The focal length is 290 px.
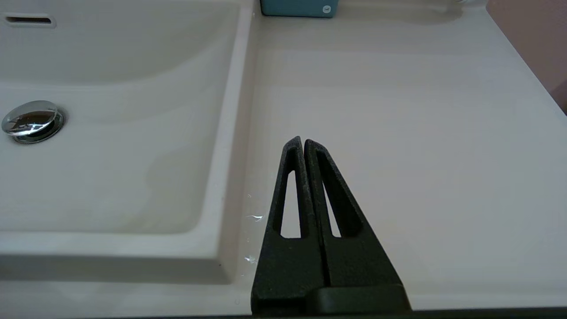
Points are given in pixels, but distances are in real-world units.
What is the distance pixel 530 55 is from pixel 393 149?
0.290 meters

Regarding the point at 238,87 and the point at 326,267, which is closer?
the point at 326,267

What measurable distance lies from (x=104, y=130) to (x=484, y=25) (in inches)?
22.64

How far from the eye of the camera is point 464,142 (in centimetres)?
31.0

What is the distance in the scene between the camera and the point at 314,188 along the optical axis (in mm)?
99

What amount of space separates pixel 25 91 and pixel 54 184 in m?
0.198

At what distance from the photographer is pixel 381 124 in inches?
12.73

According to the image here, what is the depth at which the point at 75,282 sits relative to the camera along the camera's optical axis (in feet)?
0.784

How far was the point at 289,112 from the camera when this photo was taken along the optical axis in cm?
33.2

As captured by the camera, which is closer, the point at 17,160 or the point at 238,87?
the point at 238,87

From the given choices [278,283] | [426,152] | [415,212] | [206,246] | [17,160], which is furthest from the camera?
[17,160]

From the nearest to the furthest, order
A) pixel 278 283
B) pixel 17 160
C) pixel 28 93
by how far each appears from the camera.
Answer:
pixel 278 283 < pixel 17 160 < pixel 28 93

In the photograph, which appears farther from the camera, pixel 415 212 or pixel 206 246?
pixel 415 212

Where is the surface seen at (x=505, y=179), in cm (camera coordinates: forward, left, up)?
(28.5, -22.3, -1.9)

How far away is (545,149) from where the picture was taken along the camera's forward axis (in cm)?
30.6

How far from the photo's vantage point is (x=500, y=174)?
28.8 cm

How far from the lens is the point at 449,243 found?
249 millimetres

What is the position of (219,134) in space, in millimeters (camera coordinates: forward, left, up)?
(253, 57, 23)

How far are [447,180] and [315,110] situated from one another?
0.157 metres

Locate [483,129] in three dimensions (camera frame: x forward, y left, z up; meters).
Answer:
(0.320, -0.225, 0.035)

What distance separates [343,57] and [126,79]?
0.314m

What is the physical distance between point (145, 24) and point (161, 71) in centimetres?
6.3

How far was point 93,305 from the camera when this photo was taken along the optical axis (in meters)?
0.231
